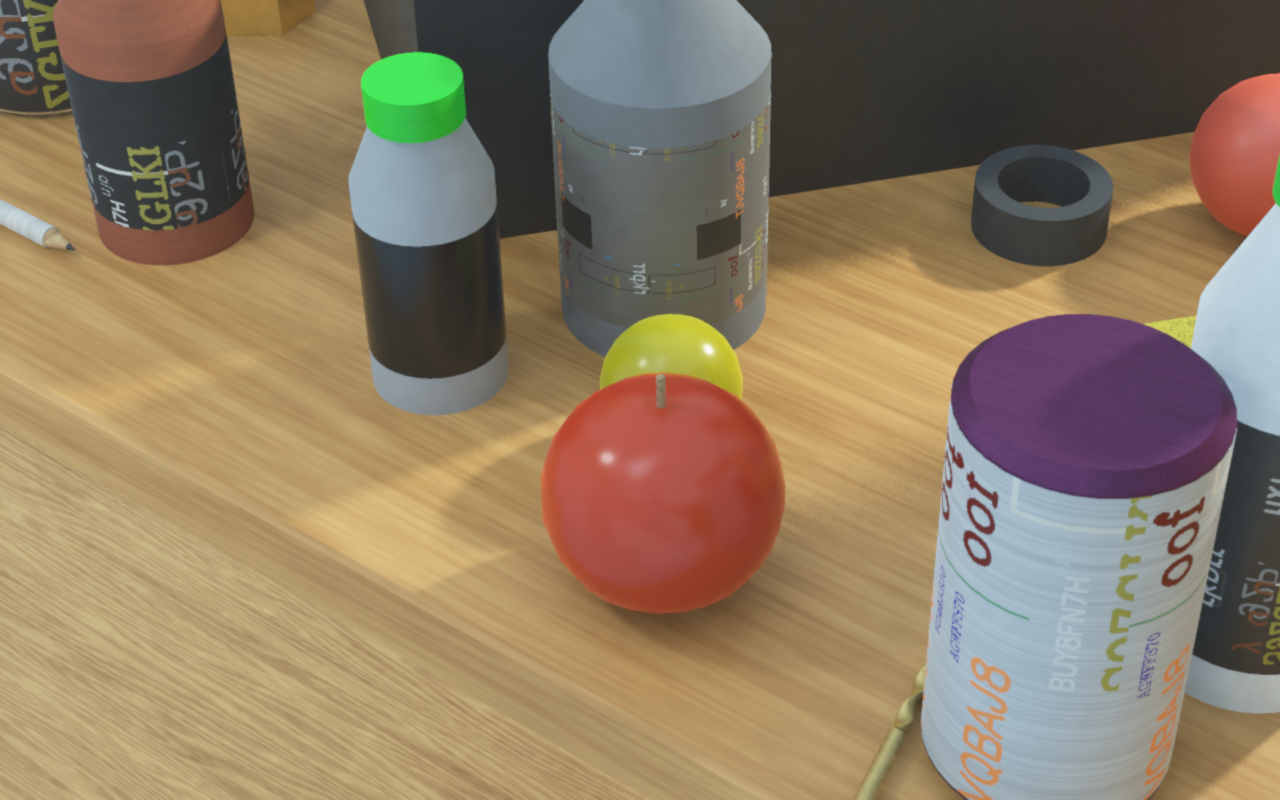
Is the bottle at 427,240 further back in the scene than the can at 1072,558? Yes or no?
Yes
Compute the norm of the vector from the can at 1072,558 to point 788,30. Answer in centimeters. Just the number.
30.2
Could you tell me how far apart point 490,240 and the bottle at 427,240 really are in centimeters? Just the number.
2.4
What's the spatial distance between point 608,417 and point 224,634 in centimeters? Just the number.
115.2
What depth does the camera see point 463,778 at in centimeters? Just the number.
157.5
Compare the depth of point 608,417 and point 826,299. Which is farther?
point 826,299
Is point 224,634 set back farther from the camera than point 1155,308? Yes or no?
Yes
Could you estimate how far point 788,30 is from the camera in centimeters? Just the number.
74.8
